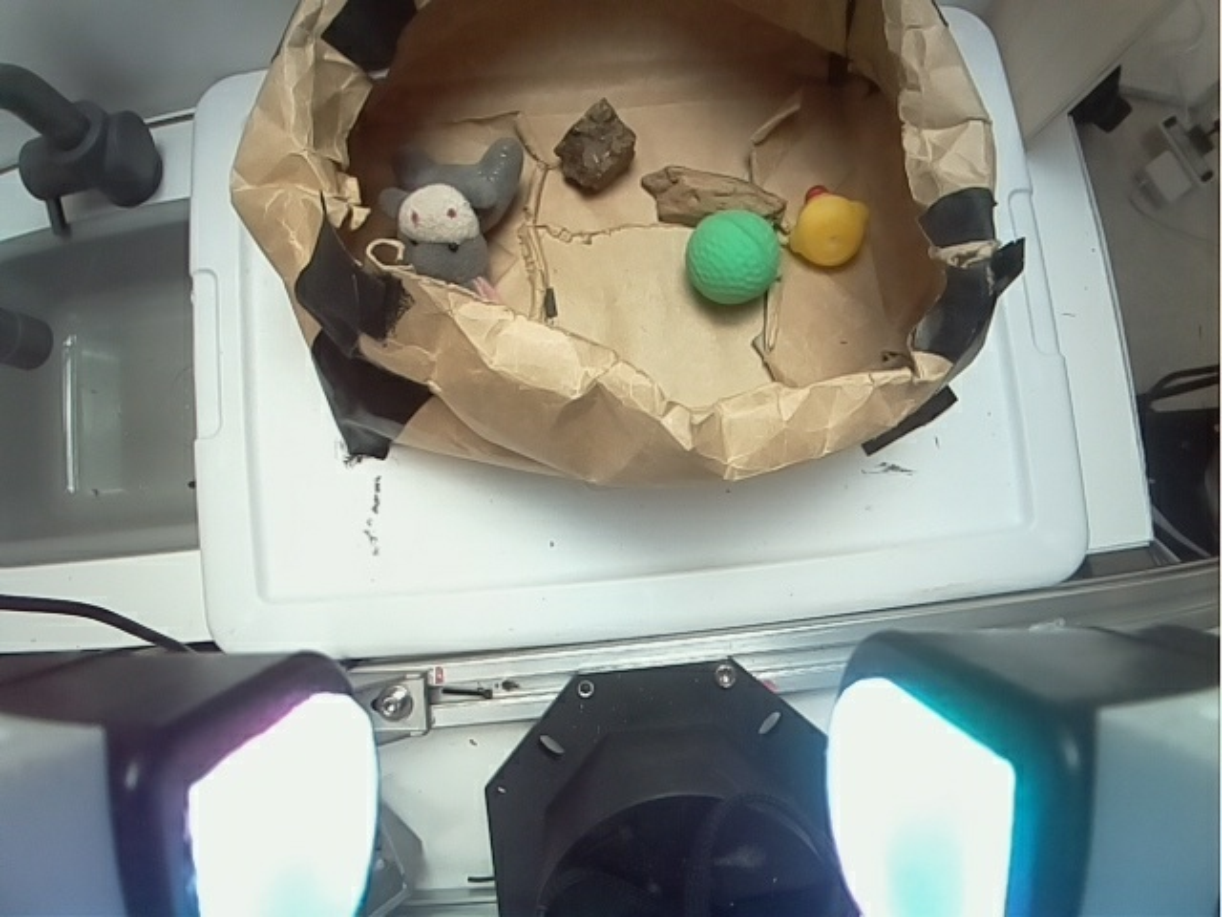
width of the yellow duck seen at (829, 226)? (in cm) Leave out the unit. 3.0
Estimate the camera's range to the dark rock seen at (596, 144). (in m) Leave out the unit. 0.280
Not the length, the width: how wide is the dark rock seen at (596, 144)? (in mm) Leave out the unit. 37
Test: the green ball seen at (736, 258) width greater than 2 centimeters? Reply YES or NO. YES
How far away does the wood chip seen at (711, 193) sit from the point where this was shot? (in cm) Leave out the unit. 28.3
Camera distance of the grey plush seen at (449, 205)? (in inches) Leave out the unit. 10.2
